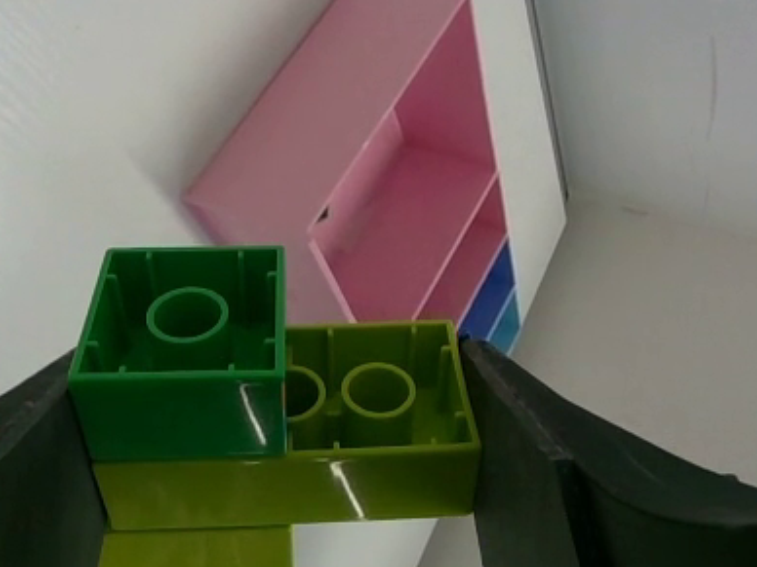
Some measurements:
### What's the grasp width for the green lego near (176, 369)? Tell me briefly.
The estimated width of the green lego near (176, 369) is 33 mm.

